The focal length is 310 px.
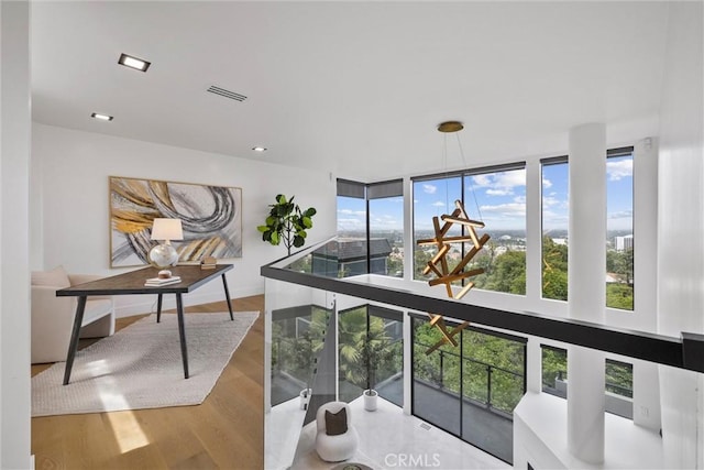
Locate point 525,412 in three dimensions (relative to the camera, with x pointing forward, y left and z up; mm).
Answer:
(4188, -2372, -2425)

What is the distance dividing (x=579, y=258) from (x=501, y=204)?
249 cm

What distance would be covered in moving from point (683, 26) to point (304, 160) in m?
4.68

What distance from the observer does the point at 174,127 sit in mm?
3674

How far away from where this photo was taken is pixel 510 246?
214 inches

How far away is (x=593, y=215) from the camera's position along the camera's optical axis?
3195 millimetres

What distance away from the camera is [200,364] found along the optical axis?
2.60 meters

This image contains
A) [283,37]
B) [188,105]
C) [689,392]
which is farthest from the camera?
[188,105]

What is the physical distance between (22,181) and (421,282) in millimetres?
6300

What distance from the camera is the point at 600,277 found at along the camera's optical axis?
3.18 m

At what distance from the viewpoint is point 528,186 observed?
16.7 ft

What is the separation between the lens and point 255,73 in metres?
2.37

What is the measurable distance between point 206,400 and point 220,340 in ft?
3.59

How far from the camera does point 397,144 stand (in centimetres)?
437

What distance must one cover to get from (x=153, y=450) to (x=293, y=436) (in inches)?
29.5

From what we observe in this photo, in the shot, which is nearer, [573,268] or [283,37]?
[283,37]

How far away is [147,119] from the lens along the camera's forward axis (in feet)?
11.2

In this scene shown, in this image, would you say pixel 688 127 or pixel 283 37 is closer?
pixel 688 127

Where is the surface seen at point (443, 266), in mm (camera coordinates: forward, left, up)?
(3861, -1160, -403)

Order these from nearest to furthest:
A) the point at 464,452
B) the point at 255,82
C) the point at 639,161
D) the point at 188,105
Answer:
the point at 255,82 < the point at 188,105 < the point at 639,161 < the point at 464,452

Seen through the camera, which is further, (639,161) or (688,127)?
(639,161)

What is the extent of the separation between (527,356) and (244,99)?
17.5ft

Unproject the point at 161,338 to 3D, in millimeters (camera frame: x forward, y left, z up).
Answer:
(3213, 2005, -1086)
